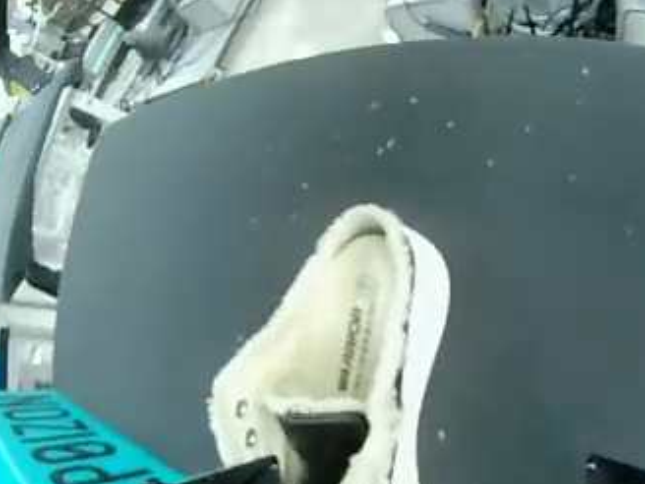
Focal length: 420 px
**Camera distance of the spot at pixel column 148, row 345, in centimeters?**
roughly 40 centimeters

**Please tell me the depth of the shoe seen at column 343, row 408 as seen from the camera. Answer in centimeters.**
roughly 18 centimeters

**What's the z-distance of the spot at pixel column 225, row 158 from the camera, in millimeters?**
roughly 390 millimeters

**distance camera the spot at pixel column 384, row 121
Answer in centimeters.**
roughly 30 centimeters

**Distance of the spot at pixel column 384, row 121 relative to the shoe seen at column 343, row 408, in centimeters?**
roughly 21 centimeters

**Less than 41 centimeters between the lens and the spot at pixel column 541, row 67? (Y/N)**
Y

